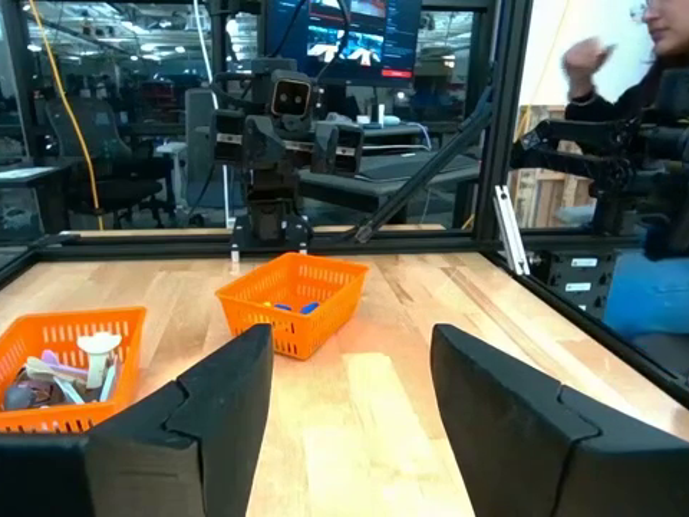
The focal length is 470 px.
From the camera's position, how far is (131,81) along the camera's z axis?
9.820ft

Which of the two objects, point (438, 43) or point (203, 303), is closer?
point (203, 303)

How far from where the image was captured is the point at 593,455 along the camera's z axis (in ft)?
0.186

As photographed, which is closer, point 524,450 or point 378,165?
point 524,450

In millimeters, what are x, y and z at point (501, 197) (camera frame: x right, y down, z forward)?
(252, -99, 776)

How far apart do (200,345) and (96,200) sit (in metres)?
2.215

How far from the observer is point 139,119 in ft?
9.896

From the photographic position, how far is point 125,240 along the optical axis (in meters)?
0.777

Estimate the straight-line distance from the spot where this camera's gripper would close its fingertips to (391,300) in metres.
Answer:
0.507

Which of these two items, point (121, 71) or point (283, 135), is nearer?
point (283, 135)

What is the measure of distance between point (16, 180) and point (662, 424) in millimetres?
2078

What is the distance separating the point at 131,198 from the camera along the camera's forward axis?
2602mm

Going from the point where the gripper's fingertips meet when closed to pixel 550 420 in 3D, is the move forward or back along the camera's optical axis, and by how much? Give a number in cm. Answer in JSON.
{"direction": "back", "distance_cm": 4.5}

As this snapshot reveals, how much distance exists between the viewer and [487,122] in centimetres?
74.8

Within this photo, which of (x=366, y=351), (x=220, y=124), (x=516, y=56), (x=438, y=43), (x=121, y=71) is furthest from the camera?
(x=121, y=71)

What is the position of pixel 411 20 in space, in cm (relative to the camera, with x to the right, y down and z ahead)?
(20.2, -73.2, 145.3)

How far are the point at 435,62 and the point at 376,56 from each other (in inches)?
47.26

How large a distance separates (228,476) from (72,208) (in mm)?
2616

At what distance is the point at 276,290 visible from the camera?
57.4cm

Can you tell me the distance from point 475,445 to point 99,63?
350.6 cm

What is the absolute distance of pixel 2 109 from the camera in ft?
9.254

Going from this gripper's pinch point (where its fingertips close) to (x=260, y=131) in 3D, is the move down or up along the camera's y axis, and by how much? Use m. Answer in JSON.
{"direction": "up", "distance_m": 0.165}

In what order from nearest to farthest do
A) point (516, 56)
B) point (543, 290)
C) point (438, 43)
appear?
point (543, 290) < point (516, 56) < point (438, 43)

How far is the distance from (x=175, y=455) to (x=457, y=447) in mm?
61

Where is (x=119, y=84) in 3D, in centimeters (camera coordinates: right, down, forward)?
(-149.6, -116.1, 297.2)

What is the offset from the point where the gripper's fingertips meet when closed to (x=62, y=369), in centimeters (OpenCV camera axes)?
(-23.3, 7.1, 25.1)

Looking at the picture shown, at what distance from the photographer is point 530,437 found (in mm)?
69
